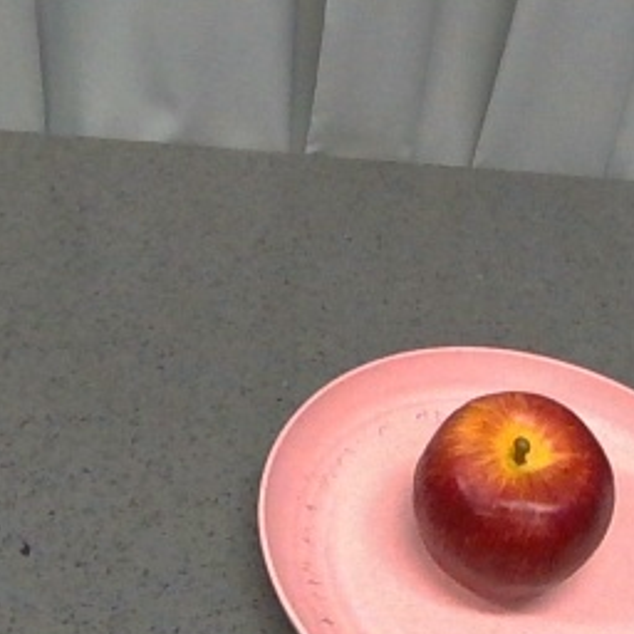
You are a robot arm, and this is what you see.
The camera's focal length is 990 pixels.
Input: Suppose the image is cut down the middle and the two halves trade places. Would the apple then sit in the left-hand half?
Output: Yes
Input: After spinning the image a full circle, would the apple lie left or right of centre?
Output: Right
